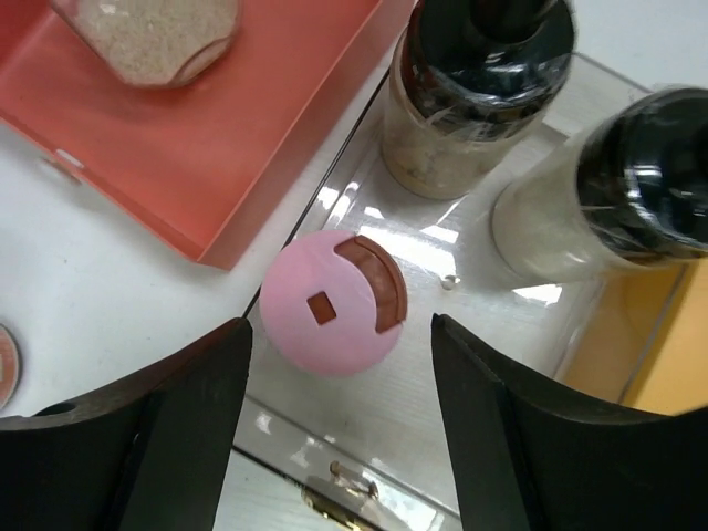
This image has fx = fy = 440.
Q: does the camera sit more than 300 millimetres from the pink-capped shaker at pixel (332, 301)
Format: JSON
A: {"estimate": false}
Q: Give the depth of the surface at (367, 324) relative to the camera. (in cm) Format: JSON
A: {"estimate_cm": 13.5}
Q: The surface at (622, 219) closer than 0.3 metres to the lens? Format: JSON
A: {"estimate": true}
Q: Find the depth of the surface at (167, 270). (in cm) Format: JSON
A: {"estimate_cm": 24.4}
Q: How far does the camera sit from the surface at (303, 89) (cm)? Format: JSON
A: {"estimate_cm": 25.4}
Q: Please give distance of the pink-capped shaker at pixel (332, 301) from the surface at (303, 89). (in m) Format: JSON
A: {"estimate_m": 0.167}
